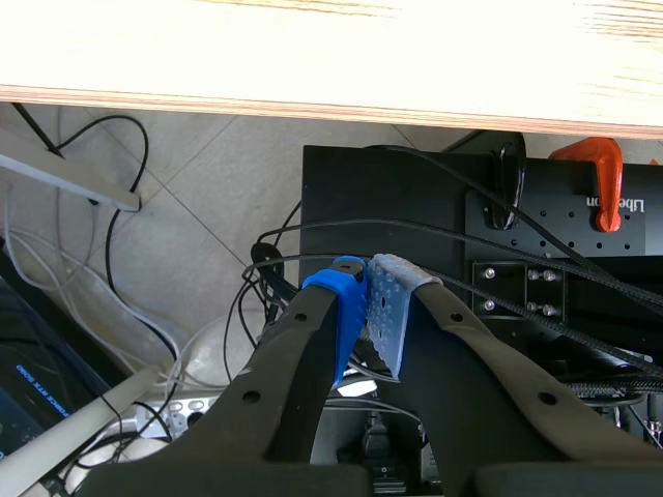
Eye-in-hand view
Measured from the camera, the closer of the point at [94, 67] and the point at [520, 270] is the point at [94, 67].
Depth-wise, of the point at [525, 158] and the point at [101, 249], the nearer is the point at [525, 158].
From the camera's viewpoint, the closer of the point at [527, 246] and the point at [182, 90] is the point at [182, 90].
From where the picture was taken, the point at [71, 236] is about 83.0 centimetres away.
